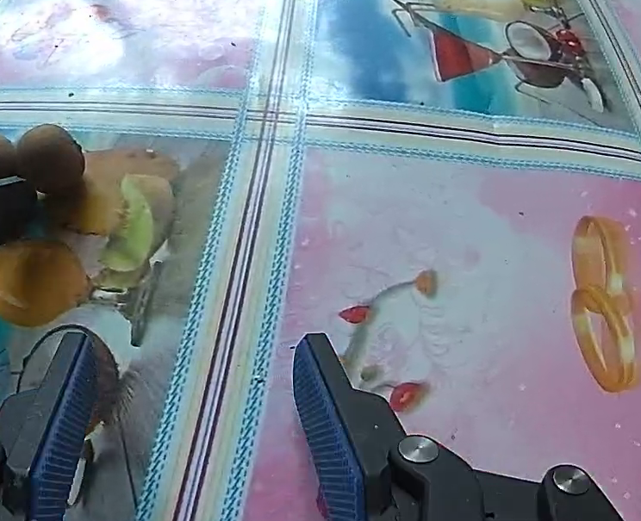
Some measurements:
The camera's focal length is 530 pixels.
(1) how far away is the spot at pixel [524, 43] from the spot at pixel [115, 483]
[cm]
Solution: 21.0
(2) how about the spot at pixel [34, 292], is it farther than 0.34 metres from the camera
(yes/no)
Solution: no
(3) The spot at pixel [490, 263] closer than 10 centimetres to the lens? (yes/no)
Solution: no
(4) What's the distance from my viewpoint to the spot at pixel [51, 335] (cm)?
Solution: 13.2
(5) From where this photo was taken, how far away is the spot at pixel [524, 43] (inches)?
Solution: 7.7
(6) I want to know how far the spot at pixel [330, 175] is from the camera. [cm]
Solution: 16.0
